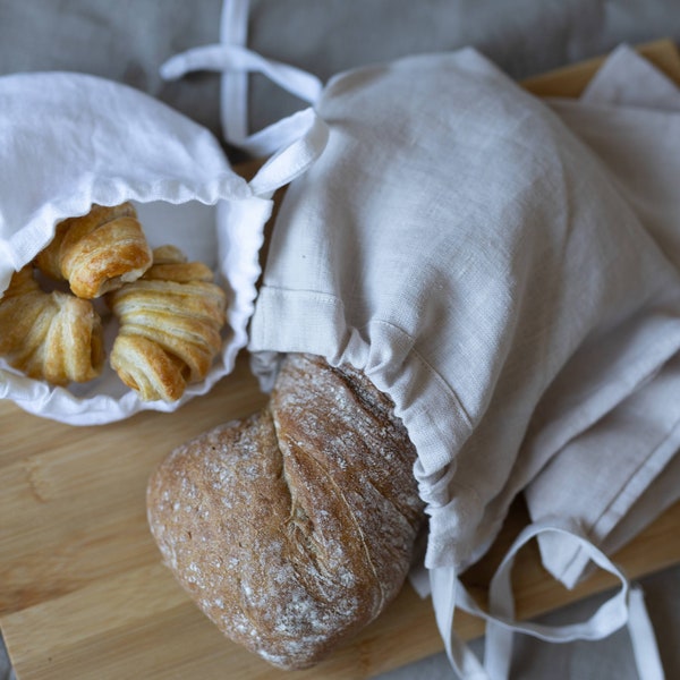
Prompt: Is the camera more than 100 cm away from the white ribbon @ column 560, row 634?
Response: Nope.

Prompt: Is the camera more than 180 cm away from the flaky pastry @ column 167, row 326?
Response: Nope.

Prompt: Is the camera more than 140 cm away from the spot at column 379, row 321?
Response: Nope.

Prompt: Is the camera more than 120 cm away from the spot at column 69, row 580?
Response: Nope.

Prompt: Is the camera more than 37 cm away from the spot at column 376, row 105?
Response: Yep.

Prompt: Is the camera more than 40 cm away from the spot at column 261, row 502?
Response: Yep.

